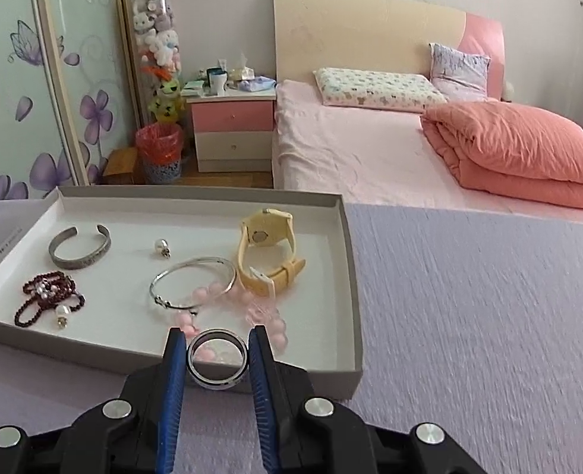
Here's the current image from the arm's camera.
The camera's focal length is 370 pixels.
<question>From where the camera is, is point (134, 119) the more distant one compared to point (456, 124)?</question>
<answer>Yep.</answer>
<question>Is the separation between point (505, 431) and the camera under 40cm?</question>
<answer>Yep.</answer>
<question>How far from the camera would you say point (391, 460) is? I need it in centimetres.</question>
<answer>The camera is 6.6cm from point (391, 460).</answer>
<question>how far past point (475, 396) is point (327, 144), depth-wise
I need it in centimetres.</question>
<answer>About 110.8cm.</answer>
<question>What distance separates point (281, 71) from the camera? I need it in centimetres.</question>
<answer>Roughly 197.1cm from the viewpoint.</answer>
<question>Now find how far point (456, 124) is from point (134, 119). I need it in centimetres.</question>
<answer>182.8cm or so.</answer>
